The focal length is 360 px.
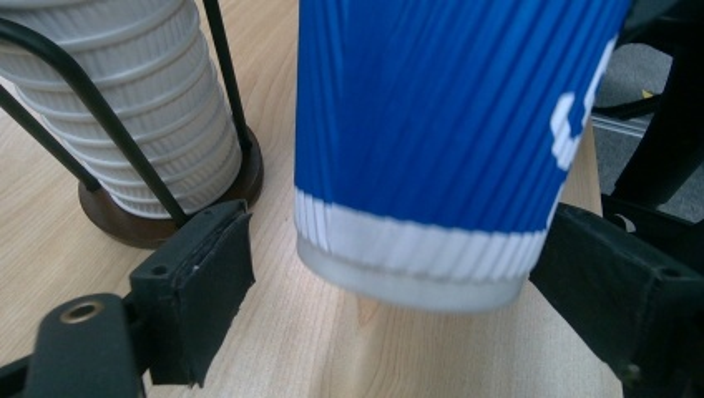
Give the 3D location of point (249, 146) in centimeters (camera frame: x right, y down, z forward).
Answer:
(-6.7, -3.4, 23.3)

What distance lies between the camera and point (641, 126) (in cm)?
118.1

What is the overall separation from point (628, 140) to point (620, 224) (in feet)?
3.303

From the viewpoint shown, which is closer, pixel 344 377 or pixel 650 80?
pixel 344 377

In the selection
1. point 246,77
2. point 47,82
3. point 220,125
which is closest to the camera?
point 47,82

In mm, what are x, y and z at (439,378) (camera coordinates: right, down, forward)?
(41, 86, 172)

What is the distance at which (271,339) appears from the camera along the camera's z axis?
0.179m

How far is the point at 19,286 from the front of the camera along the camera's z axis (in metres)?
0.188

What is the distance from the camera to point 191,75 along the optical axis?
0.154m

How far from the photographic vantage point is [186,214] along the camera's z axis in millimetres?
198

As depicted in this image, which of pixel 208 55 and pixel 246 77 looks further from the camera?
pixel 246 77

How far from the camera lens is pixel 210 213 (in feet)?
0.298

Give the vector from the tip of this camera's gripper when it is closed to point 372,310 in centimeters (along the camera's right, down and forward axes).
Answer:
(0.1, 5.1, 7.6)

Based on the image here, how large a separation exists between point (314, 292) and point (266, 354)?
1.50 inches

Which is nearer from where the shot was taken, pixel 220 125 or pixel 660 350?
pixel 660 350

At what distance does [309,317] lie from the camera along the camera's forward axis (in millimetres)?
186

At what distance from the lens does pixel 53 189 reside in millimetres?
223

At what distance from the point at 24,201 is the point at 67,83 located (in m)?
0.142

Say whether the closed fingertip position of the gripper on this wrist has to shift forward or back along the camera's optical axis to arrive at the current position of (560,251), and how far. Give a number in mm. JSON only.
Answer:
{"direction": "back", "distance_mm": 28}

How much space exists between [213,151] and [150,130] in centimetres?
3.9

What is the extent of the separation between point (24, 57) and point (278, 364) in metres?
0.156

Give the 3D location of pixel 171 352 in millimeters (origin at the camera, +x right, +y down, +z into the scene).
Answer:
(-34, 28, 66)

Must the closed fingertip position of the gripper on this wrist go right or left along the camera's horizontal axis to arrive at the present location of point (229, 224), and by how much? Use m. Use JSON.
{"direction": "left", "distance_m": 0.039}

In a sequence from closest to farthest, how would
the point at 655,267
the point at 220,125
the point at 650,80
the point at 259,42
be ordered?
1. the point at 655,267
2. the point at 220,125
3. the point at 259,42
4. the point at 650,80

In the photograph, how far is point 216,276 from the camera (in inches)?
3.06

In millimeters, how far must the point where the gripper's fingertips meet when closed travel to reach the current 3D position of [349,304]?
92

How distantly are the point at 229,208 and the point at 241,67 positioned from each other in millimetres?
243
